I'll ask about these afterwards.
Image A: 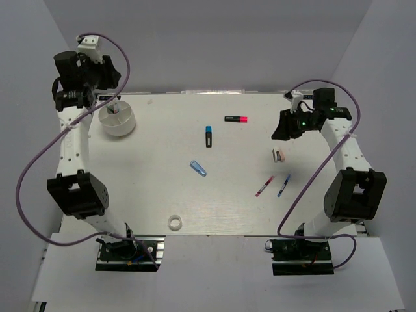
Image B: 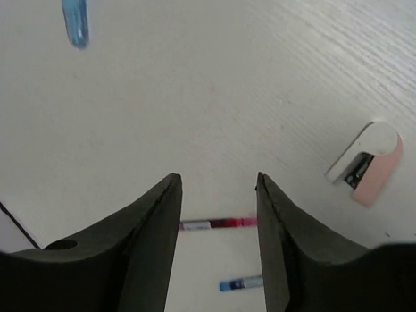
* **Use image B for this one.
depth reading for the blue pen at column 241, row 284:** 344 mm
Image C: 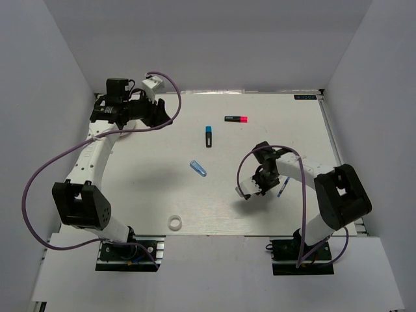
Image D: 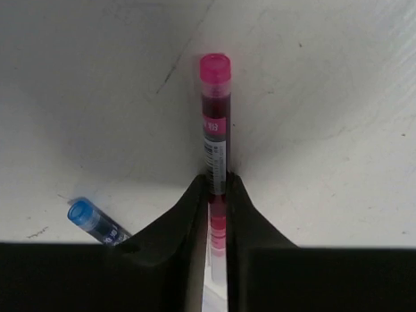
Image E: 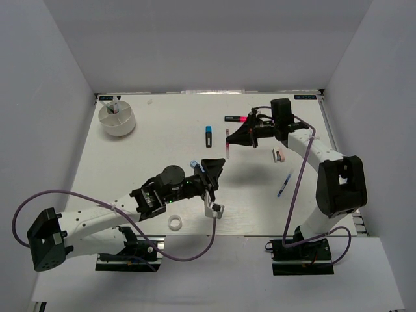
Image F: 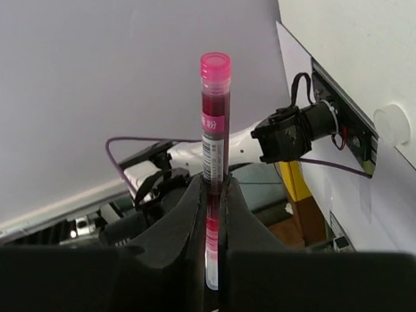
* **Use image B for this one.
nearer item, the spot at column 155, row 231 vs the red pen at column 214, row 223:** the spot at column 155, row 231
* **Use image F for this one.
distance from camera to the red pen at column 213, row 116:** 115 mm
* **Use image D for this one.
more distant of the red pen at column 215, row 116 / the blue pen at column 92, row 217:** the blue pen
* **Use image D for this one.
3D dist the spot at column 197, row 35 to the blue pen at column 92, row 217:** 96 mm
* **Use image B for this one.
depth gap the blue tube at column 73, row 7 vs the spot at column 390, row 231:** 98 mm
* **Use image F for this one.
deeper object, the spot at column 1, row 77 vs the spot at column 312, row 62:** the spot at column 1, row 77
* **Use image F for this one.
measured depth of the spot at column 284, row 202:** 5428 mm
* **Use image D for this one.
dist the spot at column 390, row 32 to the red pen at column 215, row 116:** 59 mm
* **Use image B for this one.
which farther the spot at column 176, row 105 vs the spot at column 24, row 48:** the spot at column 24, row 48
